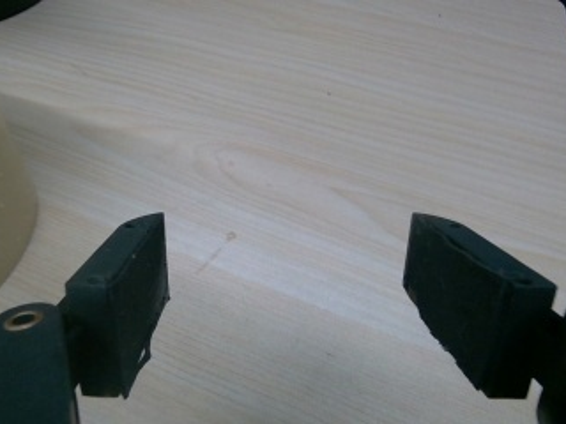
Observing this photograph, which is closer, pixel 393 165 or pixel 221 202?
pixel 221 202

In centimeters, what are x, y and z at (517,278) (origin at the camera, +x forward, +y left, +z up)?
(6.9, -4.0, -1.1)

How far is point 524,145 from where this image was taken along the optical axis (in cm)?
25.1

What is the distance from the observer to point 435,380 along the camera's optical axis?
156 millimetres

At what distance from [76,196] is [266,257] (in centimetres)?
10.4

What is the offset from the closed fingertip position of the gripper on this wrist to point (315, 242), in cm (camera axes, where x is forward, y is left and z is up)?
(7.8, -1.6, -0.9)

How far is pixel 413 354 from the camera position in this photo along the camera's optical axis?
0.162m

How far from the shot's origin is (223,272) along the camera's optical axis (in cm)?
17.5

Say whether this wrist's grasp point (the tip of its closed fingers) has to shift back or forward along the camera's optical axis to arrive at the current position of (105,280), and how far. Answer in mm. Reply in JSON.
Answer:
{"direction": "back", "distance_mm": 51}

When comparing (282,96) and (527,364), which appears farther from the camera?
(282,96)

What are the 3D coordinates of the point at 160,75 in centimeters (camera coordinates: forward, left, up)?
(26.5, 8.7, 9.7)

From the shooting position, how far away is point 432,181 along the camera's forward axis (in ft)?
0.735

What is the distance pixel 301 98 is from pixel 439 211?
11.6cm

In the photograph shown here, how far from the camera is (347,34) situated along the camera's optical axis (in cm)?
32.1

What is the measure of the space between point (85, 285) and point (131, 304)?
0.037 feet

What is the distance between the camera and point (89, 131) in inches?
8.80

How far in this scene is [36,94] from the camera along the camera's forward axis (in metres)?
0.241

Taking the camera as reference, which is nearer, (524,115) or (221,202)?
(221,202)

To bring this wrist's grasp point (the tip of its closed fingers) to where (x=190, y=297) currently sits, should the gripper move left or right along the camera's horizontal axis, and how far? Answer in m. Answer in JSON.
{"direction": "left", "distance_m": 0.041}

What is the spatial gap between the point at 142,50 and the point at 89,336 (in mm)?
274

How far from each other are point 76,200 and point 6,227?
0.040m

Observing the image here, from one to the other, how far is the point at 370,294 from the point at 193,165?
4.58 inches

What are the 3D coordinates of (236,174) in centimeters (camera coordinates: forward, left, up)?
(21.3, 2.6, 2.1)

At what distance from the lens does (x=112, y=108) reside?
23.8 cm

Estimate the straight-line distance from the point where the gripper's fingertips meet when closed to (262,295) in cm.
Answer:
6.6

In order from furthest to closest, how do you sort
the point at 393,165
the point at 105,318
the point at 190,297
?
the point at 393,165 → the point at 190,297 → the point at 105,318

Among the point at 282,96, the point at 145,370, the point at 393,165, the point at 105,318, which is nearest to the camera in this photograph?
the point at 105,318
